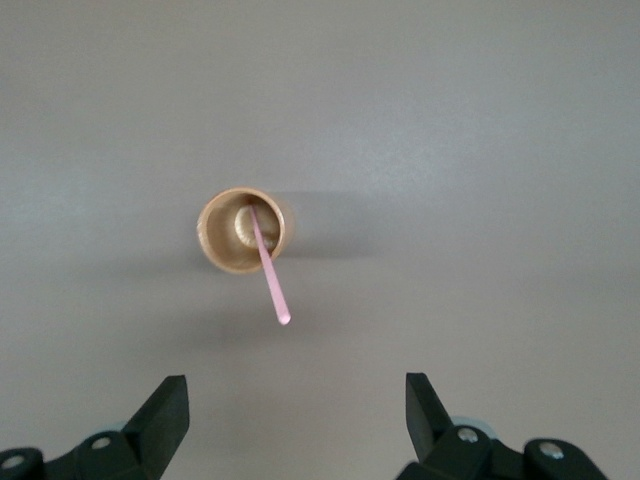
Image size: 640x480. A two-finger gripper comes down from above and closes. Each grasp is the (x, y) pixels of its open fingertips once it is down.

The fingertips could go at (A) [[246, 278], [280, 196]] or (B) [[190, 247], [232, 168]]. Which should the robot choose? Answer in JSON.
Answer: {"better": "A", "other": "slips"}

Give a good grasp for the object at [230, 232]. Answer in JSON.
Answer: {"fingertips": [[237, 276], [284, 200]]}

